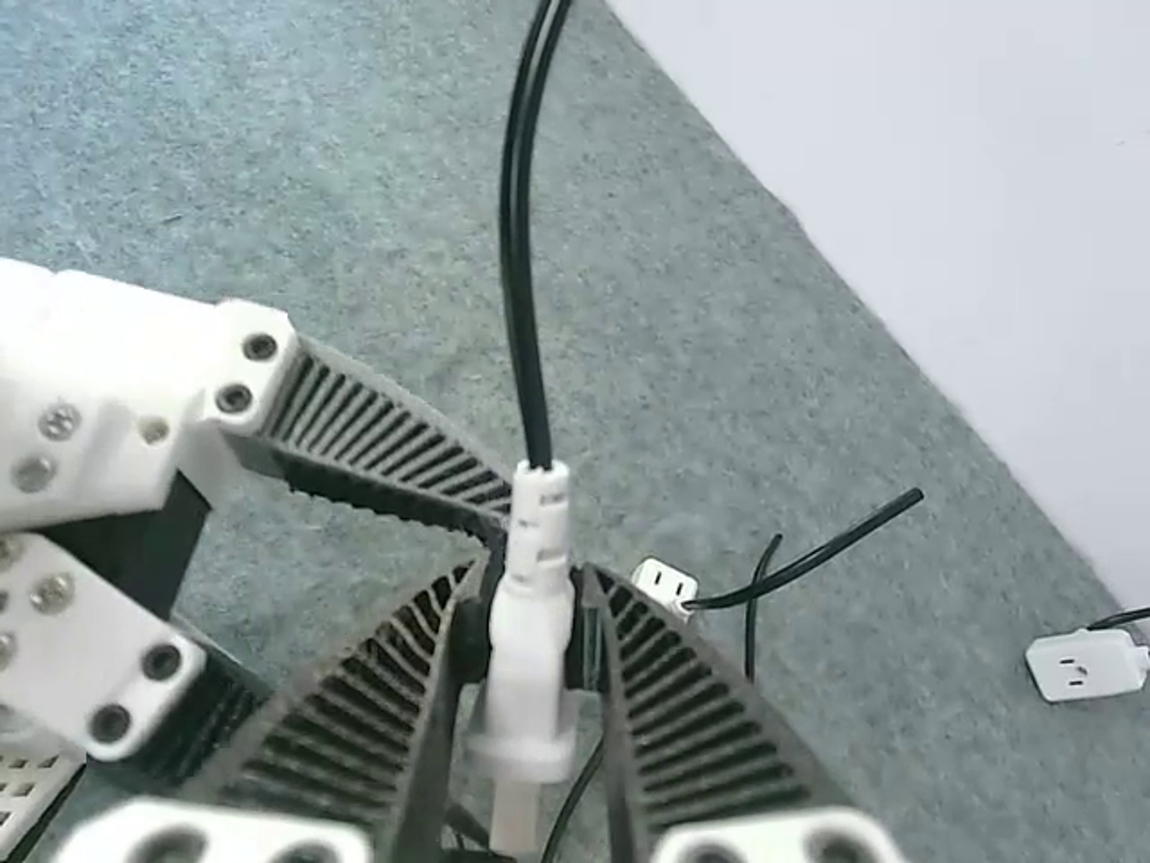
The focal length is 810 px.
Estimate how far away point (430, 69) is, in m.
0.579
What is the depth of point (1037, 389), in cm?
50.9
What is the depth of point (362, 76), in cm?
55.4
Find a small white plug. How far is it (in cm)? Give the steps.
Pixel: (1088, 664)
Edges: (1085, 629), (1091, 697)
Span in pixels = sqrt((1091 - 1085)**2 + (697 - 629)**2) = 68 px
True span ~ 3.6 cm
Distance = focal length * true span / span in pixels = 810 * 3.6 / 68 = 42.9 cm
